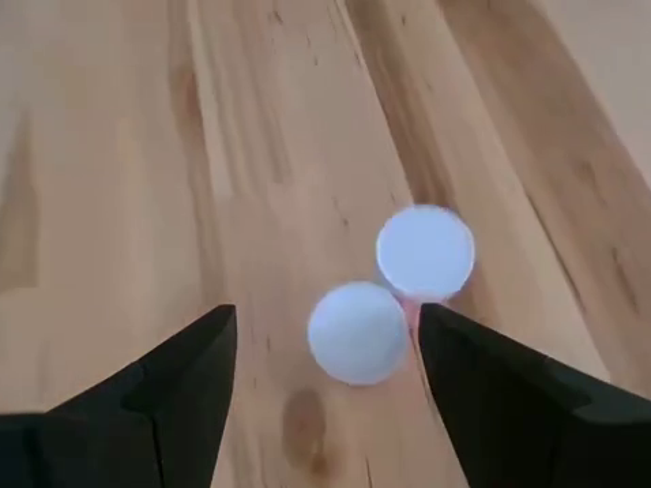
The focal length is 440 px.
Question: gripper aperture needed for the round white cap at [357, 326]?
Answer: 0.025 m

